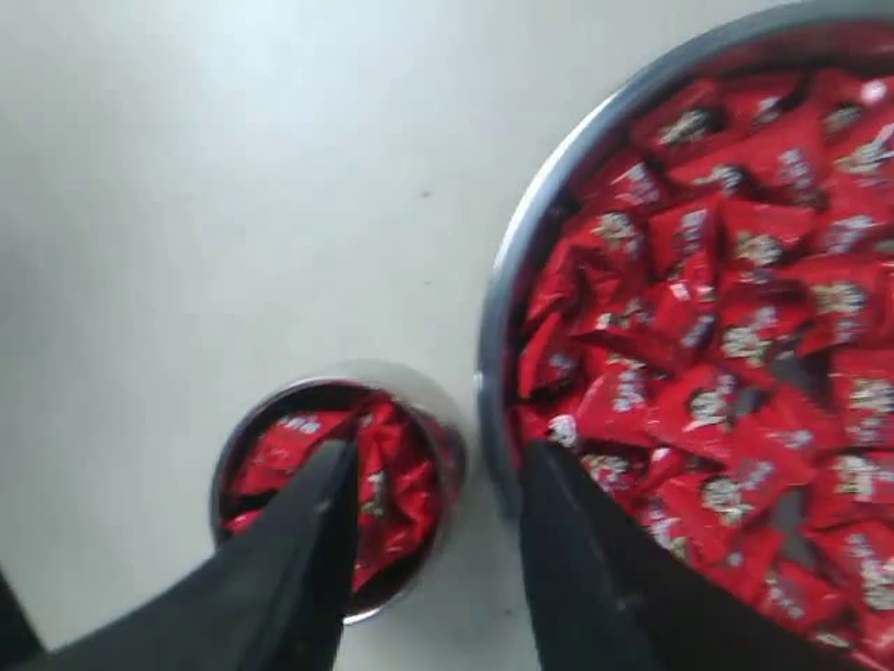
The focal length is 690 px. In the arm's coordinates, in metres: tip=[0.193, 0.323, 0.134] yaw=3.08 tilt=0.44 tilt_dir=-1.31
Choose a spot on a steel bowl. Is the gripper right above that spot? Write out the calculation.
Steel bowl: pixel (805, 34)
Where the gripper would land: (484, 424)
Gap right in the picture ≈ 0.102 m
Gap up in the picture ≈ 0.130 m
Picture right, in the arm's axes = (cos(yaw), sin(yaw)) = (cos(3.08), sin(3.08)) = (-0.998, 0.062)
Picture up, in the arm's axes = (-sin(yaw), cos(yaw)) = (-0.062, -0.998)
Move = gap right * picture right + gap up * picture up = 0.102 * (-0.998, 0.062) + 0.130 * (-0.062, -0.998) = (-0.110, -0.123) m
Target = tip + move = (0.193, 0.323) + (-0.110, -0.123) = (0.083, 0.200) m
Length of the move = sqrt((-0.110)^2 + (-0.123)^2) = 0.165 m
Lined up (within 0.02 m)? 0.165 >= 0.02, so no
